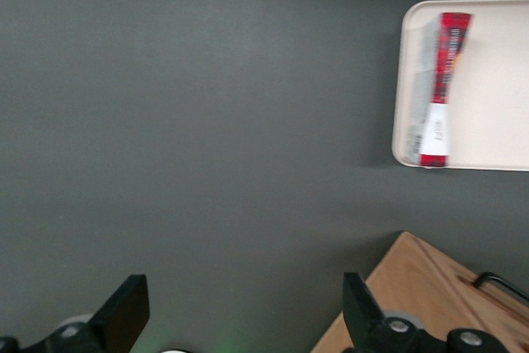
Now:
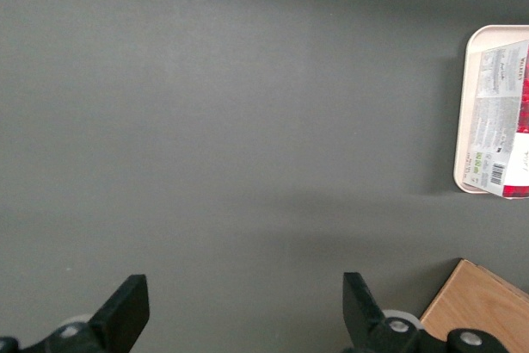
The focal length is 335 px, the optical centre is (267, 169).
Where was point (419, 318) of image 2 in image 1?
hidden
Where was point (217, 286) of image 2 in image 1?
[179, 240]
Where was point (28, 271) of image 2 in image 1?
[32, 217]
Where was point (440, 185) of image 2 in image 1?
[381, 158]
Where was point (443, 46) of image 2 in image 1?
[381, 22]
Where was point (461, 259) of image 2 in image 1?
[403, 231]
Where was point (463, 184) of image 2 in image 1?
[402, 157]
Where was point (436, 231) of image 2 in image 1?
[377, 202]
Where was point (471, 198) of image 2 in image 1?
[412, 171]
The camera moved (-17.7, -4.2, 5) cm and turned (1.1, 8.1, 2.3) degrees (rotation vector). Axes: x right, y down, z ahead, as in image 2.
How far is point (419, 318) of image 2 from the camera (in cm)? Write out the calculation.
In image 1: hidden, so can't triangulate
Depth ≈ 60.3 cm
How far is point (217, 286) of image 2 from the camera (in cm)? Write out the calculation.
In image 1: (179, 240)
Lens distortion: small
Corrected for the turn = (179, 240) rotated by (-1.1, -8.1, -2.3) degrees = (129, 255)
Parallax in x = 129 − 217 = -88 px
Pixels from centre = 129 − 267 = -138 px
Depth = (focal length × move right − pixels from centre × move ahead) / parallax = (335 × (-17.7) − (-138) × 5) / (-88) = (-5929.5 − (-690)) / (-88) = -5239.5 / (-88) = 59.5 cm
